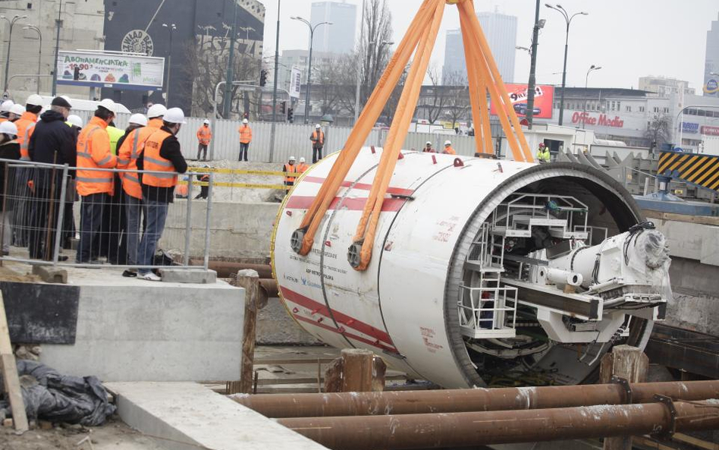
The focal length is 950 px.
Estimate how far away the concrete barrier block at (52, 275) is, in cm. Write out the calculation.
Opposite edges: (31, 272), (67, 275)
Actual span ≈ 33.1 cm
Span in pixels = √((67 − 31)² + (275 − 272)²) = 36 px
Distance from the camera = focal length × actual span / span in pixels = 950 × 33.1 / 36 = 873.5 cm
